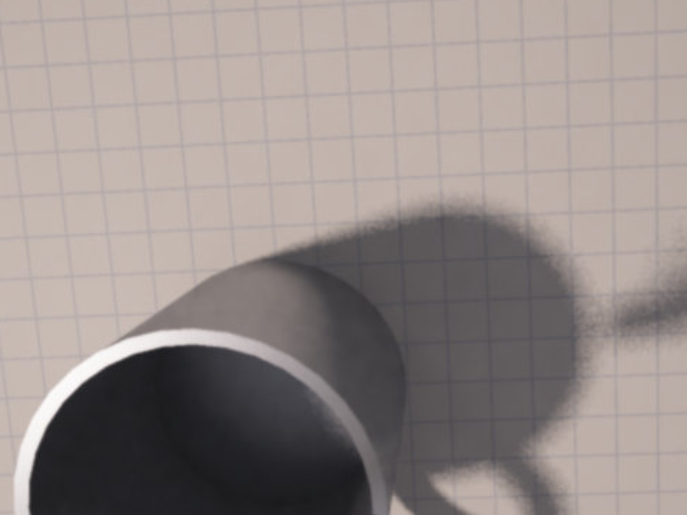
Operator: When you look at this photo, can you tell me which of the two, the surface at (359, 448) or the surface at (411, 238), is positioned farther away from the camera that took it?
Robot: The surface at (411, 238).
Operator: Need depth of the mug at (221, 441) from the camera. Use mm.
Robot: The depth is 254 mm.
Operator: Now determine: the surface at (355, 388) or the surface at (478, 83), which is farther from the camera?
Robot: I think the surface at (478, 83).
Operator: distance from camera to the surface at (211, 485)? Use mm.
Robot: Around 257 mm.
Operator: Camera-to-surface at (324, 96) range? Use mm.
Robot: I'd estimate 236 mm.
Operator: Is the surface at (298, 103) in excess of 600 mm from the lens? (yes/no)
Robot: no
